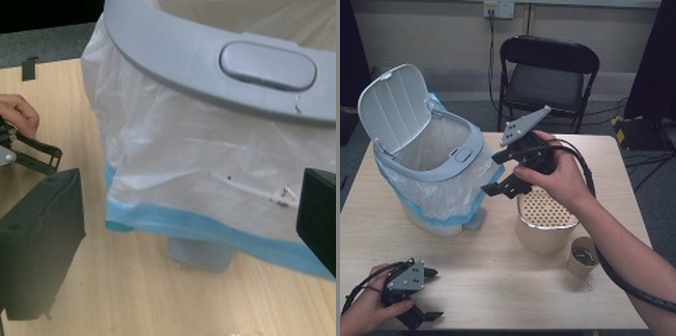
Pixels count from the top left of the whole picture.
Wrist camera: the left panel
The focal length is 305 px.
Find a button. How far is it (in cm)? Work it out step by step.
Location: (268, 65)
Opposite edges: (222, 55), (314, 77)
Span in the image = √((314 - 222)² + (77 - 55)²) = 95 px
True span ≈ 4.0 cm
Depth = focal length × true span / span in the image = 305 × 4.0 / 95 = 12.8 cm
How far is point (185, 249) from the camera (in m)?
0.309
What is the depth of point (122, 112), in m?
0.168
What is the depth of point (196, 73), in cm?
13.3
